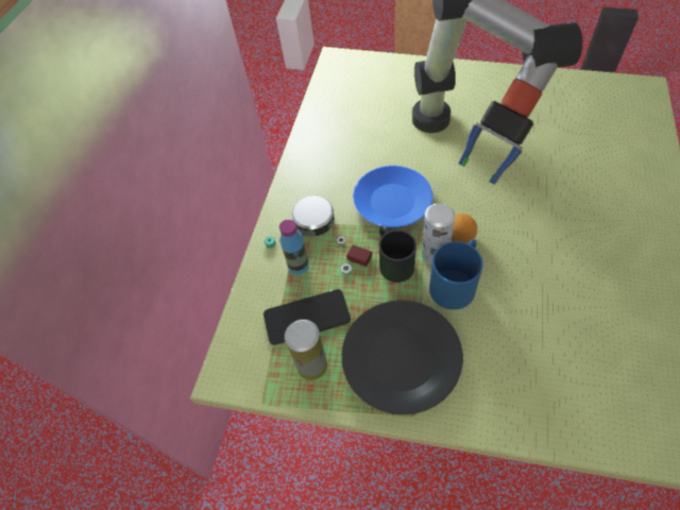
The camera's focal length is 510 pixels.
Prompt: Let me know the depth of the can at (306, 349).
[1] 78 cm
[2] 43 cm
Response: [1]

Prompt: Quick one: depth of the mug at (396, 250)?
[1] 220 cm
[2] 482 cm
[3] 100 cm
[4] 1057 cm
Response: [3]

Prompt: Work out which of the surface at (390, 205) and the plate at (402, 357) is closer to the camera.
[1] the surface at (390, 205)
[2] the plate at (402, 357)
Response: [2]

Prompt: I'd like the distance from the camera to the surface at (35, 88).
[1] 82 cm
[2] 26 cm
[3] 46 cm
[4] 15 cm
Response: [1]

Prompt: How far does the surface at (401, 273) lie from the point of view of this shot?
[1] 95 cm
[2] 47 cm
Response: [1]

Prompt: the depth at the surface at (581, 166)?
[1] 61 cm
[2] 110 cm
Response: [2]

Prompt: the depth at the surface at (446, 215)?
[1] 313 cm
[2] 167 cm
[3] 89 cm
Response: [3]

